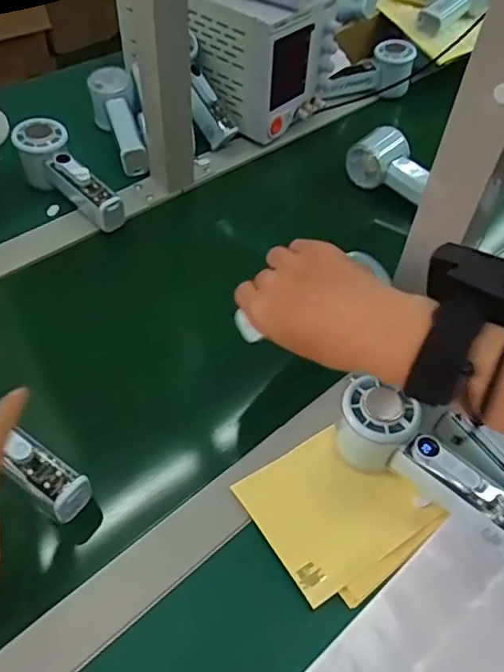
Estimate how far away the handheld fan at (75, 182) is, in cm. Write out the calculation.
Endpoints: (22, 120), (110, 233)
Physical size ≈ 15.7 cm
Apparent size = √((110 − 22)² + (233 − 120)²) = 143 px
Focal length ≈ 560 px
Distance = focal length × physical size / apparent size = 560 × 15.7 / 143 = 61.5 cm
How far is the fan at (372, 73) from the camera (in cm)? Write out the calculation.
Endpoints: (324, 85), (410, 83)
Physical size ≈ 11.8 cm
Apparent size = √((410 − 324)² + (85 − 83)²) = 86 px
Distance = focal length × physical size / apparent size = 560 × 11.8 / 86 = 76.8 cm
